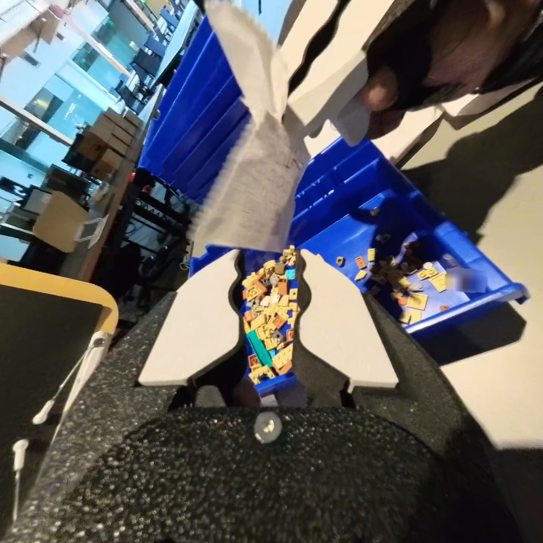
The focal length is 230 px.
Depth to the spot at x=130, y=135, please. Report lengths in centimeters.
Around 216.8 centimeters.
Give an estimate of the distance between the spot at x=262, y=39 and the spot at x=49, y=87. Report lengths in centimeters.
Around 792.2 centimeters.
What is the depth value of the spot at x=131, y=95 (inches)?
Around 183.9 inches.
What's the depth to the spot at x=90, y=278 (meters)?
Around 1.395 meters.
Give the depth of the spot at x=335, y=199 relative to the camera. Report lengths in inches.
Around 12.1 inches.
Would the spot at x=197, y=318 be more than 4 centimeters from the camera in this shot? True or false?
True.
